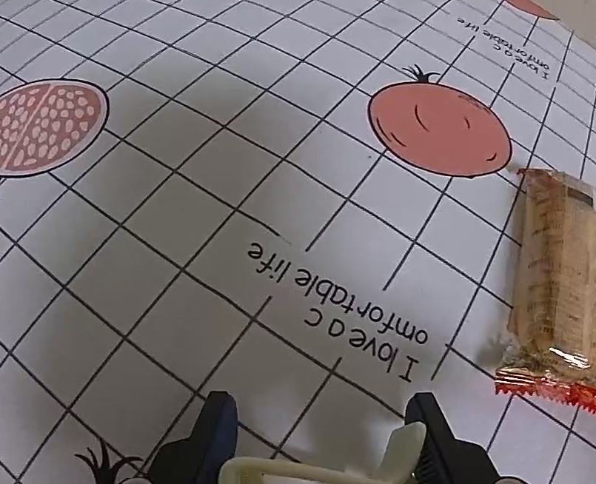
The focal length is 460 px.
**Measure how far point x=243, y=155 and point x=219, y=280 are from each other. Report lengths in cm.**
5.4 cm

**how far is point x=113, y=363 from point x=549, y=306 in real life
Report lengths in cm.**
14.2 cm

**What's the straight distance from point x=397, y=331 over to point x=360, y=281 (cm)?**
2.1 cm

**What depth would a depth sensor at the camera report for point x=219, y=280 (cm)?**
14.6 cm

